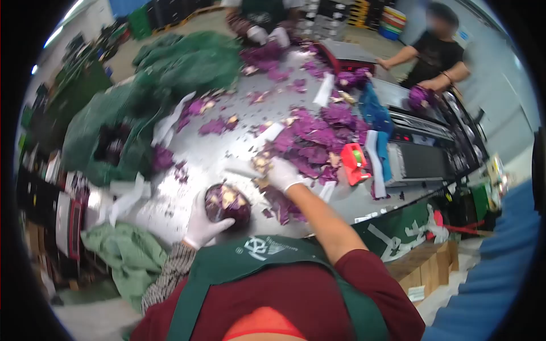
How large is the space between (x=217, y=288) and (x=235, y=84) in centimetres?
76.5

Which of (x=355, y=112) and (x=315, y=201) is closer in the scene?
(x=315, y=201)

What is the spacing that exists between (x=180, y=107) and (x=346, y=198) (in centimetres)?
73.5

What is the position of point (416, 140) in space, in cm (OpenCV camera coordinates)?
(55.0, -12.7, 53.4)

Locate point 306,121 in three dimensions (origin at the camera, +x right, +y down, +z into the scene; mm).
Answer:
(104, -194, 652)

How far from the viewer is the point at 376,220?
1344mm

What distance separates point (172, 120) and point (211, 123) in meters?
0.176

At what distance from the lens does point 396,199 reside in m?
0.565

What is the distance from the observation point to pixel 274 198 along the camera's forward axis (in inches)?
20.73

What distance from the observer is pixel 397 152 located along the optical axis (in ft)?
1.697

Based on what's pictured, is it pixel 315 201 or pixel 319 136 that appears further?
pixel 319 136

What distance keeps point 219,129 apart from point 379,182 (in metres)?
0.621

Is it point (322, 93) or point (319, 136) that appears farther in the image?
point (322, 93)

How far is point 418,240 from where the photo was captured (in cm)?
130.8

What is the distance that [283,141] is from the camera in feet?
1.942

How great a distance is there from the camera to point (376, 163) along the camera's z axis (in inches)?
22.63

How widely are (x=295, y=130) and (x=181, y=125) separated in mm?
452

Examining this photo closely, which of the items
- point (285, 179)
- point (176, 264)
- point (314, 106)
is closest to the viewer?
point (176, 264)

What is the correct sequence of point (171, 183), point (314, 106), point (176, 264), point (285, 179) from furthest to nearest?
point (314, 106)
point (171, 183)
point (285, 179)
point (176, 264)

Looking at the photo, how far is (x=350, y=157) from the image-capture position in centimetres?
54.3

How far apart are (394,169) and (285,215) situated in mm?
406

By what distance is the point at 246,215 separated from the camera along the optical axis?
0.421m

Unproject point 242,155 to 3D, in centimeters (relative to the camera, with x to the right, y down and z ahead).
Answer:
(-12.4, -5.4, 57.9)
